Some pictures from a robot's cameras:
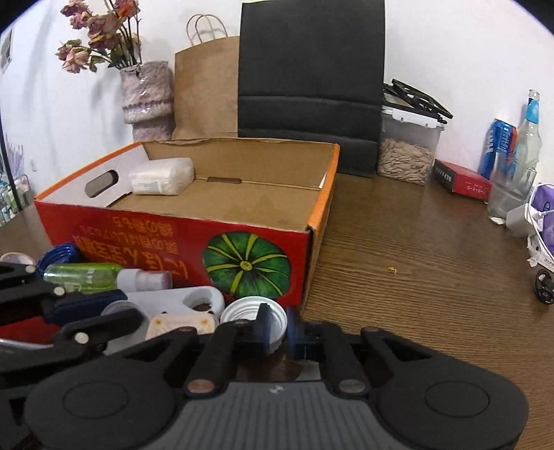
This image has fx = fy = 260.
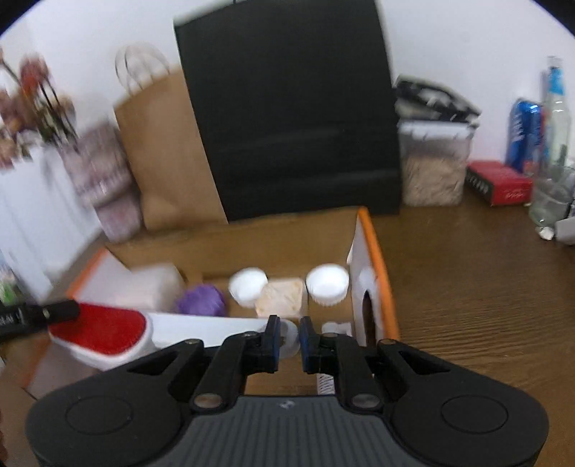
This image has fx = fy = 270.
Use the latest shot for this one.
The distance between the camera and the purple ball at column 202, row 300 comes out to 26.5 cm.
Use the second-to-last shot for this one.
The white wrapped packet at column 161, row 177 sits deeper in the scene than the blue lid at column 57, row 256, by 13.4 cm.
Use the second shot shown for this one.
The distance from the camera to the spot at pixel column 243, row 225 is 27.1 cm.
